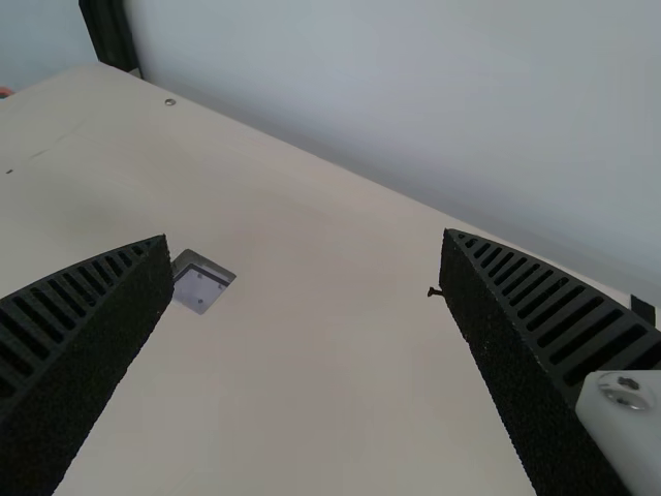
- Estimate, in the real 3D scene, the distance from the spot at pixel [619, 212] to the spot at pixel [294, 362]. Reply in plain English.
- My estimate is 14 inches.
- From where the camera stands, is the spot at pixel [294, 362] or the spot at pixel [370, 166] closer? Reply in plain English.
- The spot at pixel [294, 362], by the look of it.
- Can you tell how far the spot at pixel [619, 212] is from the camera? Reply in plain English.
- Maybe 16 inches.
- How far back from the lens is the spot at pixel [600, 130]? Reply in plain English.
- Roughly 15 inches.
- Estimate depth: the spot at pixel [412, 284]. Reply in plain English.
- About 16 inches from the camera.
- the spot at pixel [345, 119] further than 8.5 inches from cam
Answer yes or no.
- Yes.
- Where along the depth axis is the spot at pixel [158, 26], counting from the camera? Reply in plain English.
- Roughly 21 inches.
